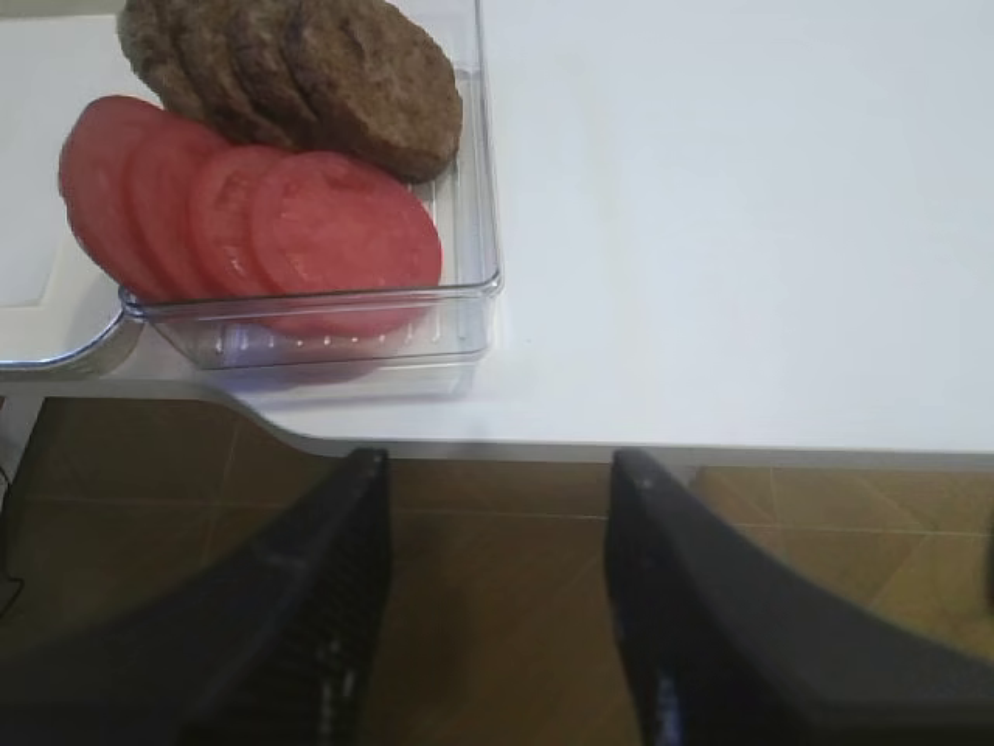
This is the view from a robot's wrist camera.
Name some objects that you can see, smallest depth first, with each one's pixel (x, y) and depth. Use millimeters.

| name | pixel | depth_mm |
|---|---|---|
| red tomato slice | [95, 154] | 261 |
| red tomato slice | [160, 174] | 276 |
| red tomato slice | [221, 195] | 286 |
| brown burger patty | [145, 41] | 300 |
| red tomato slice | [322, 223] | 300 |
| brown burger patty | [198, 28] | 307 |
| brown burger patty | [257, 28] | 310 |
| clear plastic container | [452, 327] | 314 |
| brown burger patty | [387, 92] | 332 |

